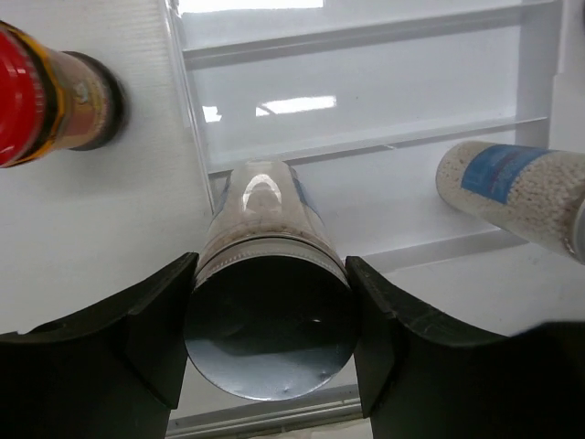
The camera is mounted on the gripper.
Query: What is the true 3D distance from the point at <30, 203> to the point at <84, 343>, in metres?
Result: 0.279 m
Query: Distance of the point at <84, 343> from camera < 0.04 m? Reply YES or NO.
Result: NO
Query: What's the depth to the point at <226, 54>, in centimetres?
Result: 26.4 cm
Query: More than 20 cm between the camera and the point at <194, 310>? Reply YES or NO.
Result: NO
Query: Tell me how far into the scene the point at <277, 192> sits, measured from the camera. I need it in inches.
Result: 6.9 in
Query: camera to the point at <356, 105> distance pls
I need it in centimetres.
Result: 28.7 cm
